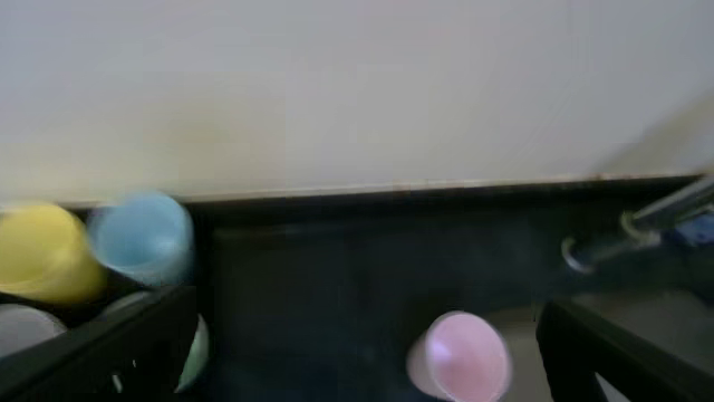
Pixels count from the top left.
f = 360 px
If I wanted my jaws lined up with the pink cup located at 460,357, how far would I slide sideways in centimetres? A rough figure will do.
10 cm to the right
Forward gap along the gripper's axis between gripper tips and the blue cup located at 140,229 in centimetres? A rough figure will do.
20 cm
What is the Euclidean distance from the gripper fingertips to the yellow cup located at 50,269 in centimetres? A rough figure will do.
30 cm
Should the end effector go left or right so it's aligned with the blue cup located at 140,229?
left
8.6 cm forward along the gripper axis — would that still leave it short of the pink cup located at 460,357?
yes
In the tool frame, what's the up-or-down component of the offset to the pink cup located at 460,357 from the tool axis in centimetres? A rough figure will do.
23 cm down
